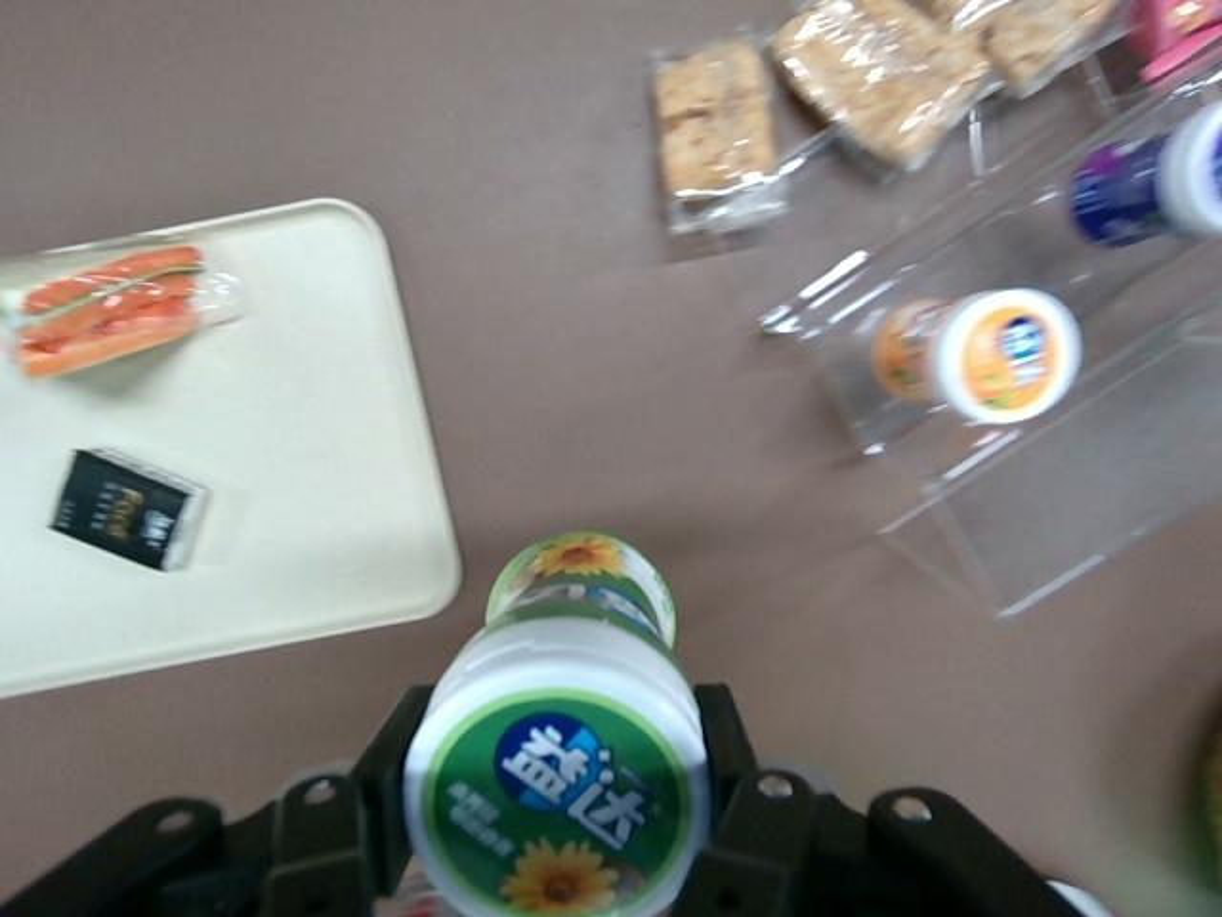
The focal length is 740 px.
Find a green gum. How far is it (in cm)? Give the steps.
Location: (560, 776)
Edges: (421, 725), (703, 725)
Size in pixels = 703 − 421 = 282 px
Physical size ≈ 4.7 cm
Depth = focal length × physical size / size in pixels = 740 × 4.7 / 282 = 12.3 cm
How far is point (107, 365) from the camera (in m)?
0.45
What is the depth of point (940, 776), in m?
0.52
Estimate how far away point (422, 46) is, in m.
0.43
